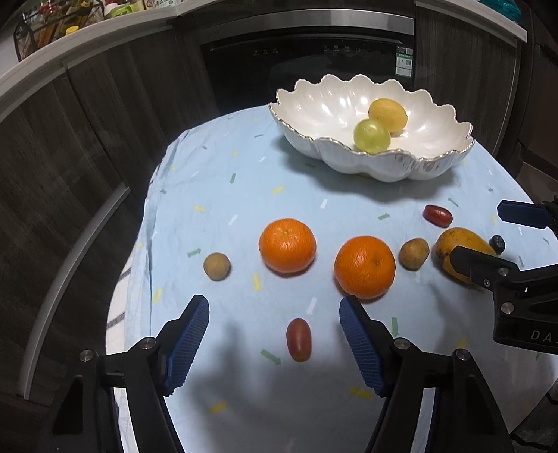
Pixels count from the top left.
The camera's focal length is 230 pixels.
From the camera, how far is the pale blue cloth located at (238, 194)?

258 mm

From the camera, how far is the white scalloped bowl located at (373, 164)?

197 mm

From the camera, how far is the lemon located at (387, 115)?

270 mm

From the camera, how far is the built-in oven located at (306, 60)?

483 mm

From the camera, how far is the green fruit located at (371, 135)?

257 mm

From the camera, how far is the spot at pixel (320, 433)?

102 mm

